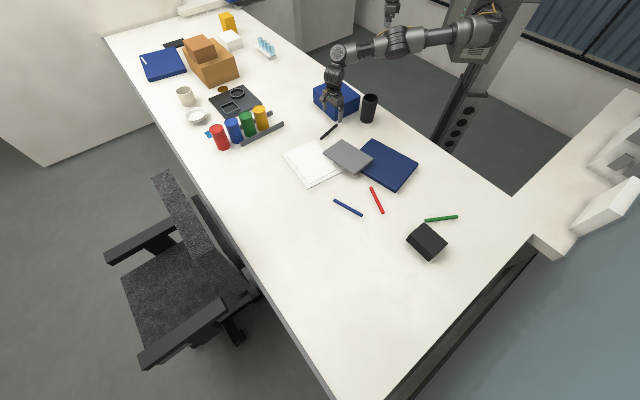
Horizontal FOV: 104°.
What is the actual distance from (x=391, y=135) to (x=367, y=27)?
3258 mm

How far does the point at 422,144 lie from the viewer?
1.330 m

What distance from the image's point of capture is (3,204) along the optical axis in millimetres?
2102

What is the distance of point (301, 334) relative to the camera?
33.47 inches

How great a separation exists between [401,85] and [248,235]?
2.771 m

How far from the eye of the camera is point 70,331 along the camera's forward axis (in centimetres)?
158.8

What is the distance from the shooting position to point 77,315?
5.374 feet

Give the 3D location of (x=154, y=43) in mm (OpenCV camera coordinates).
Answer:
(-1261, -1193, 1914)

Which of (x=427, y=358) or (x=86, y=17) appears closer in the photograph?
(x=427, y=358)

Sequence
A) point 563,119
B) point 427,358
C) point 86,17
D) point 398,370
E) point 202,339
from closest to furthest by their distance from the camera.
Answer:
point 398,370, point 202,339, point 427,358, point 86,17, point 563,119

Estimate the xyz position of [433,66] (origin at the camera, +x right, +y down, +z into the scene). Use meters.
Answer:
(1.452, -1.707, 3.212)

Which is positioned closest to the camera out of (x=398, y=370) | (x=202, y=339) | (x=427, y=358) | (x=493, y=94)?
(x=398, y=370)

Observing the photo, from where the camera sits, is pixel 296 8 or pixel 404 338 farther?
pixel 296 8

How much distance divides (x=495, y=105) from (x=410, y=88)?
3.071 feet

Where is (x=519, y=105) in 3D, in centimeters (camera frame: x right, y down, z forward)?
(215.6, -102.1, 271.4)

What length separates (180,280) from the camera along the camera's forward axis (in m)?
1.176

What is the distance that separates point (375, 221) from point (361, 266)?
0.212 metres

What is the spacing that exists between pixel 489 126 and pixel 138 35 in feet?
10.805

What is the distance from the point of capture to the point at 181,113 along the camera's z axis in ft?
4.827

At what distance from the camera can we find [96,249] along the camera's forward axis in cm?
188.4

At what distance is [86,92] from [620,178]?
141.37 inches

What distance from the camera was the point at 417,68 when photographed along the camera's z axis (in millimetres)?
3188

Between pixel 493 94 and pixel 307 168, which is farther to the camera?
pixel 493 94
